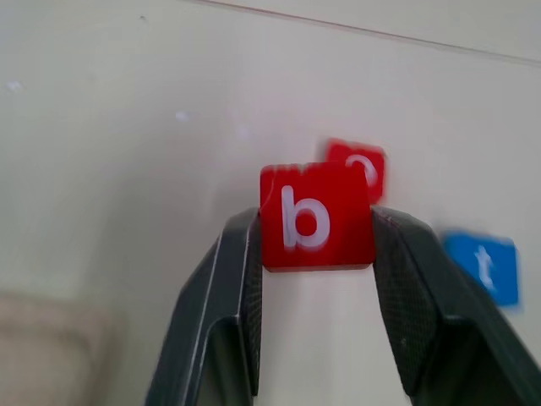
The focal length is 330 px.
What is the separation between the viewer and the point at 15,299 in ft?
0.43

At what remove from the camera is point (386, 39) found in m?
0.22

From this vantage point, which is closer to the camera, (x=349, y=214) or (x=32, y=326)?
(x=349, y=214)

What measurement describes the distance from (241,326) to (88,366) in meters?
0.09

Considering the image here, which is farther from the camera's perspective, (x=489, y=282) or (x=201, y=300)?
(x=489, y=282)

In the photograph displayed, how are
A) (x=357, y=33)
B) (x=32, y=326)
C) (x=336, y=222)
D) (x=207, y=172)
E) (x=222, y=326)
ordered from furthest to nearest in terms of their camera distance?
(x=357, y=33), (x=207, y=172), (x=32, y=326), (x=336, y=222), (x=222, y=326)

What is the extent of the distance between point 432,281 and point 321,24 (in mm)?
206

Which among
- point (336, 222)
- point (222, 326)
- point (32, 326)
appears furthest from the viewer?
point (32, 326)

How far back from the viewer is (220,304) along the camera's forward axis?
0.202ft

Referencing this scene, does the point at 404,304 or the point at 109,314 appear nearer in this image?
the point at 404,304

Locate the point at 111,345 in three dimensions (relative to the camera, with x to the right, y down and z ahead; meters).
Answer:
(-0.058, 0.054, 0.125)

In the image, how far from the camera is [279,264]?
96mm

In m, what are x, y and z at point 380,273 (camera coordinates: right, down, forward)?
(0.030, 0.019, 0.088)

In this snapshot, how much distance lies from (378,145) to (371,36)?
91 mm

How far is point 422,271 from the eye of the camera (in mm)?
63

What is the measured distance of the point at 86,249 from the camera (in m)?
0.14

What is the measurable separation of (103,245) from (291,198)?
0.300ft

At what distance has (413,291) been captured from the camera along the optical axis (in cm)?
6.5

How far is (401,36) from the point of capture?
0.22 meters

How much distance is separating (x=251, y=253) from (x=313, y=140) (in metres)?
0.11

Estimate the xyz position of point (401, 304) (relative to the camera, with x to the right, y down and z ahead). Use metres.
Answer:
(0.029, 0.022, 0.071)

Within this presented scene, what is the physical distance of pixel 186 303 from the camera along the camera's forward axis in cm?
6.3

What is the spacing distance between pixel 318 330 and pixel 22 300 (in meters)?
0.12
